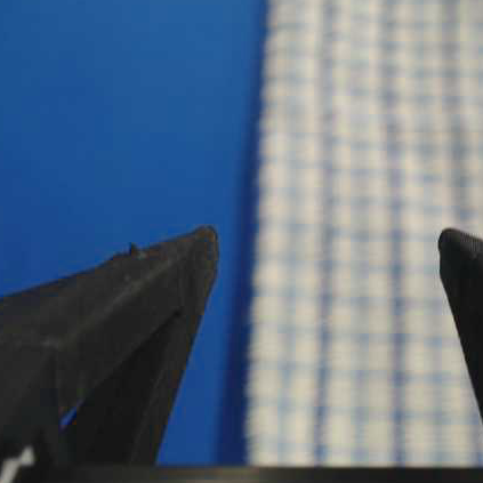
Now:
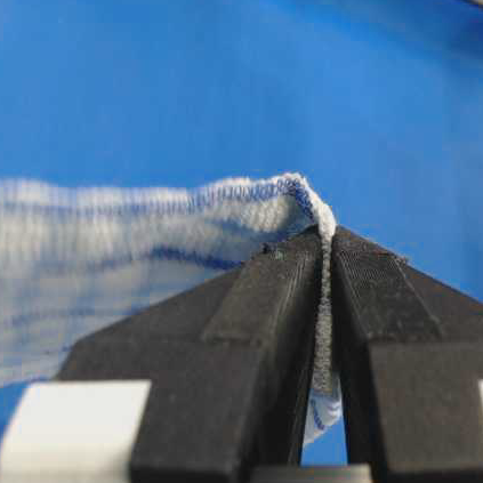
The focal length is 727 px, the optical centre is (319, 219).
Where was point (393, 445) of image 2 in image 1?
on the gripper
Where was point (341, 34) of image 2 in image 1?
out of view
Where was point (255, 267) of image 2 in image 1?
on the gripper
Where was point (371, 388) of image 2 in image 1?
on the gripper
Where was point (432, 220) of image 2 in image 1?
out of view
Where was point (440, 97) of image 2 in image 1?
out of view
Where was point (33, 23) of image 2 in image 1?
out of view
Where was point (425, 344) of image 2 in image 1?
on the gripper
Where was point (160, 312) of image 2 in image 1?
on the gripper
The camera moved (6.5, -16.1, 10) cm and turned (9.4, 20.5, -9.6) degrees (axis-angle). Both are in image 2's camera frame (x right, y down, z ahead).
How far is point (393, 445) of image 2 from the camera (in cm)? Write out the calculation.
Match in image 1: it moves with the camera, so can't triangulate
Estimated depth ≈ 7.4 cm
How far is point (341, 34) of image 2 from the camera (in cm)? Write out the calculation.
Match in image 1: out of view, so can't triangulate
Estimated depth ≈ 47.9 cm
